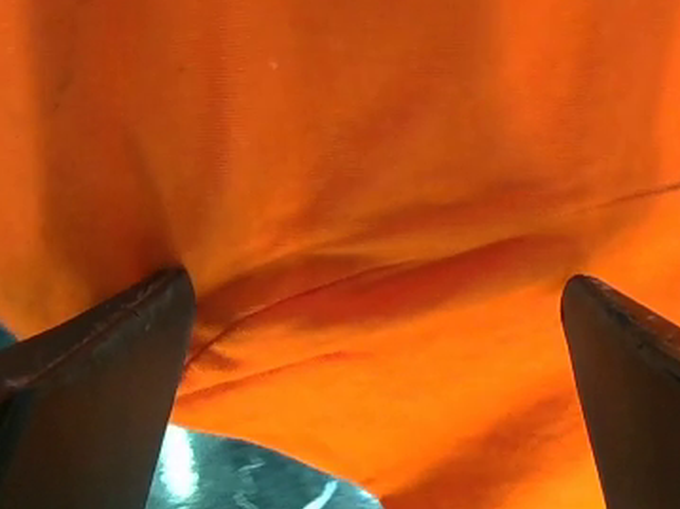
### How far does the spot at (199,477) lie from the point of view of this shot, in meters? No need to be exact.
0.19 meters

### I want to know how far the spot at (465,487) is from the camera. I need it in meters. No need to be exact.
0.19 meters

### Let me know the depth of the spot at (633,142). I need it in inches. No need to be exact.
5 inches

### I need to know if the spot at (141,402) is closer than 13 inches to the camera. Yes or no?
yes

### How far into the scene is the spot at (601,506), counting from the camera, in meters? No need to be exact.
0.19 meters

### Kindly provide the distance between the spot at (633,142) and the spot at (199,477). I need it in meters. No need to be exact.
0.13 meters

